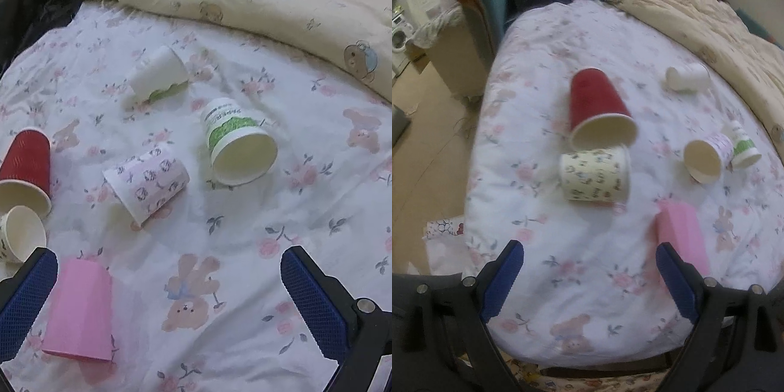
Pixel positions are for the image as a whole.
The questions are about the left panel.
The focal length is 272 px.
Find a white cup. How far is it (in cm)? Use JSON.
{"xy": [159, 75], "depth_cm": 37.0}
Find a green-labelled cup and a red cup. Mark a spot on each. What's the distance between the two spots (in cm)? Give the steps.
Green-labelled cup: at (236, 148), depth ~ 25.2 cm
Red cup: at (22, 172), depth ~ 30.0 cm
Gap in the image plane ~ 24.5 cm
Depth gap = 30.0 - 25.2 = 4.8 cm
Distance = sqrt(gap in the image plane**2 + depth gap**2) = sqrt(24.5**2 + 4.8**2) = 25.0 cm
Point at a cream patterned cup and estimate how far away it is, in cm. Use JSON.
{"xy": [11, 236], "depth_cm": 26.0}
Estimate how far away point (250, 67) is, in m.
0.36
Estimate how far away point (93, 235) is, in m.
0.30
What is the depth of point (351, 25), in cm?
27.1
